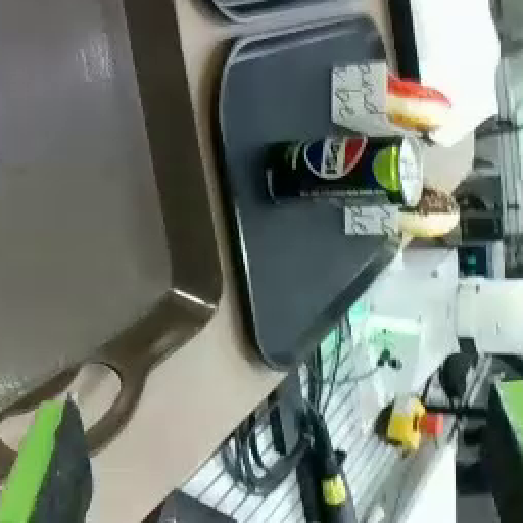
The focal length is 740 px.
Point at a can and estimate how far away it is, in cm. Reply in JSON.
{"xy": [360, 168], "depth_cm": 52.3}
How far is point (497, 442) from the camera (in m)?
0.110
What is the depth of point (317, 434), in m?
0.935
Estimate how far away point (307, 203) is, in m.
0.627
